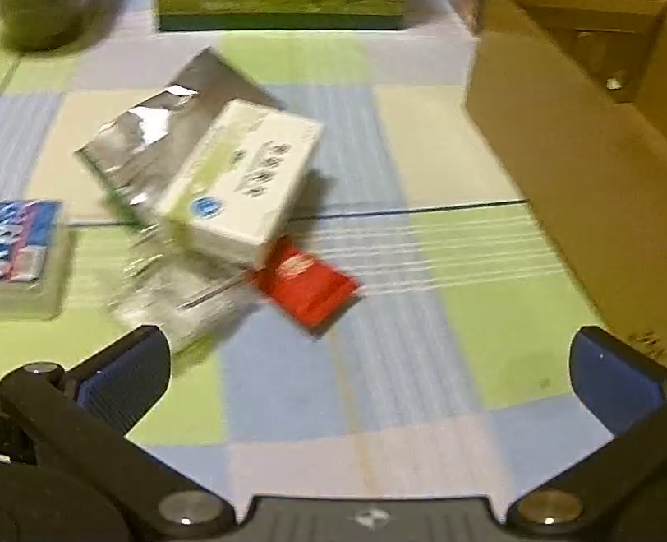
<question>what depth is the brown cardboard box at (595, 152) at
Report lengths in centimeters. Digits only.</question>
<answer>36.5</answer>
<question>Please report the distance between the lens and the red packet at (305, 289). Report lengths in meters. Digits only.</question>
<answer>0.370</answer>
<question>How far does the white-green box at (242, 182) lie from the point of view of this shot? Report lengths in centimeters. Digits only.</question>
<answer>37.6</answer>
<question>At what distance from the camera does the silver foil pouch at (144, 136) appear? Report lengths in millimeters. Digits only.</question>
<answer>403</answer>
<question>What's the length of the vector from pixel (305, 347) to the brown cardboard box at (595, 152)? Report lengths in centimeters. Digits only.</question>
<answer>22.0</answer>
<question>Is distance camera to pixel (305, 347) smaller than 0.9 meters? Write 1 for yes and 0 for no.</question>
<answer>1</answer>
